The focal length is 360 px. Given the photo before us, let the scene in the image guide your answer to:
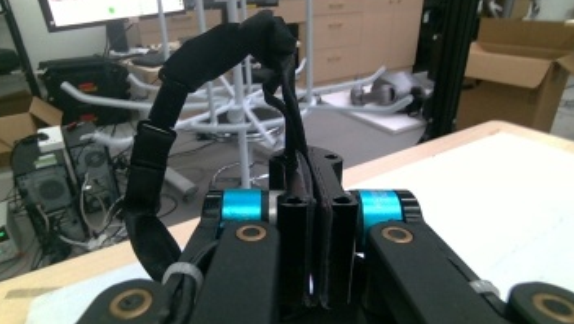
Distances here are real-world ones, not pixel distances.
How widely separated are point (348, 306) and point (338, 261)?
0.45 inches

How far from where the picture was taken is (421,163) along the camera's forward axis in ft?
1.969

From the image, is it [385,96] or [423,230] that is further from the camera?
[385,96]

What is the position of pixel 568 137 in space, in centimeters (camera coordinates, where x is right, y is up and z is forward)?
(182.0, 15.9, 238.0)

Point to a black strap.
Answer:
(207,56)

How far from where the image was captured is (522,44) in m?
2.160

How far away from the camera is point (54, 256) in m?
1.292

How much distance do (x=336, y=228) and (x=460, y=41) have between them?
1576 millimetres

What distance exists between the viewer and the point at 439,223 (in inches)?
17.76

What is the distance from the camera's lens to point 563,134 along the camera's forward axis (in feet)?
7.982

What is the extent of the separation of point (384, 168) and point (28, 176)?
48.00 inches

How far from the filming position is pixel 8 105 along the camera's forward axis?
2.152m

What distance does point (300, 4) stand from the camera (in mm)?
2851

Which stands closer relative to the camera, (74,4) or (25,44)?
(74,4)

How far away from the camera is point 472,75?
2.079 metres

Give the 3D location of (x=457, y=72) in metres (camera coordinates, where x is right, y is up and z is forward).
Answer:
(0.694, 0.367, 1.479)

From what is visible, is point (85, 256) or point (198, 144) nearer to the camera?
point (85, 256)

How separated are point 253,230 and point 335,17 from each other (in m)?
3.316
